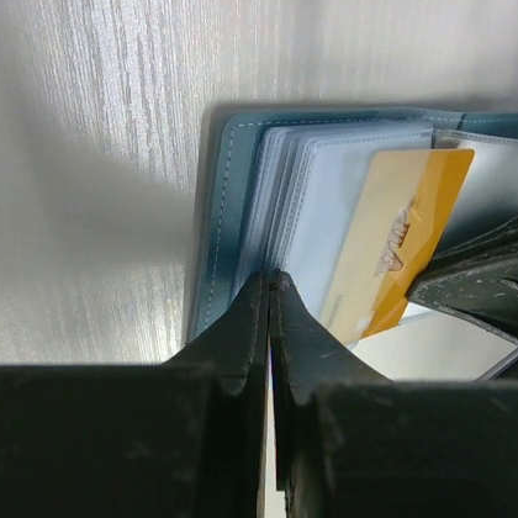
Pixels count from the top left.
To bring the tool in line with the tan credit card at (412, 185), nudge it right.
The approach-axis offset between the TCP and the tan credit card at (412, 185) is 0.03 metres.
